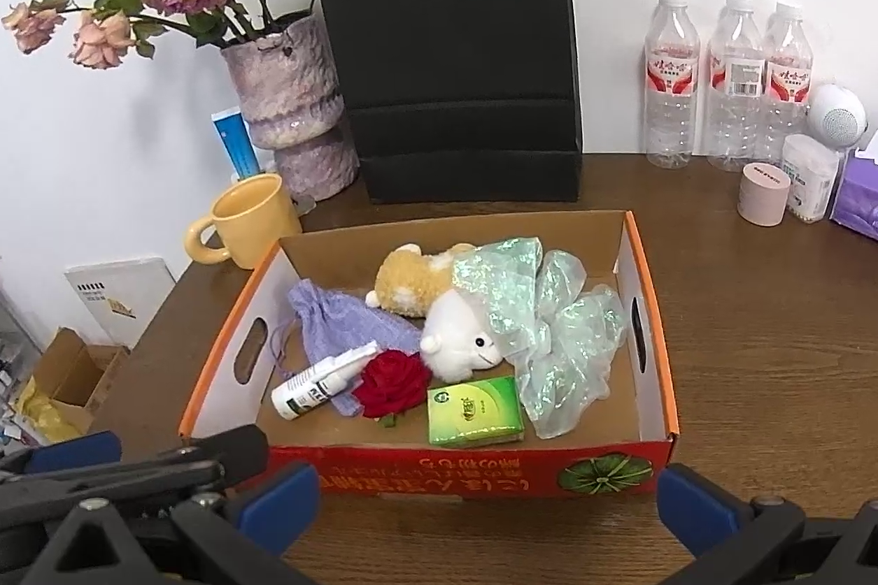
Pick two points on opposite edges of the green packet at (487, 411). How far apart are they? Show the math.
Actual span: about 6.6 cm
Edge pixels: (428, 420), (520, 407)
Span in pixels = sqrt((520 - 428)^2 + (420 - 407)^2) = 93 px
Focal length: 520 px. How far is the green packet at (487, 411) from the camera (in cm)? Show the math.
Distance = focal length * actual span / span in pixels = 520 * 6.6 / 93 = 36.9 cm
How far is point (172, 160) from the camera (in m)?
0.742
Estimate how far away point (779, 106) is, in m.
0.499
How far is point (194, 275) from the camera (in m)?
0.583
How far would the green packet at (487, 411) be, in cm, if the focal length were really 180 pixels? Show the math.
Distance = focal length * actual span / span in pixels = 180 * 6.6 / 93 = 12.8 cm
